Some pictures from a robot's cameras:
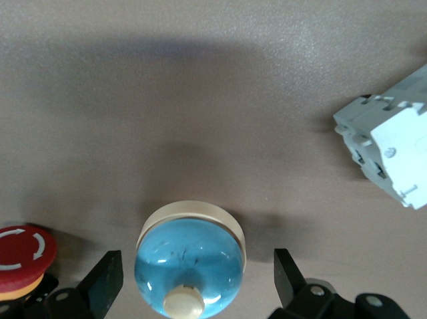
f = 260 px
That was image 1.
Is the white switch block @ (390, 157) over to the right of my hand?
yes
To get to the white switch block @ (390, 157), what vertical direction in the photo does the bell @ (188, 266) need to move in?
up
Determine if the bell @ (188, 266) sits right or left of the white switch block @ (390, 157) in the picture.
left
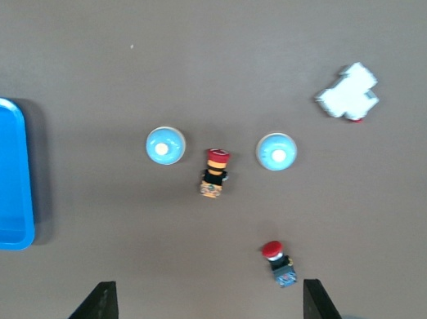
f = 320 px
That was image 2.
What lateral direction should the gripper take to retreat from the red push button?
left
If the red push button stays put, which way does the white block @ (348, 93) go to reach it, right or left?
left
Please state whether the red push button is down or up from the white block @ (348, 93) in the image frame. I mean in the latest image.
down
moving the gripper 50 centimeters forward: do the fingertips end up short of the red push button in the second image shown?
no
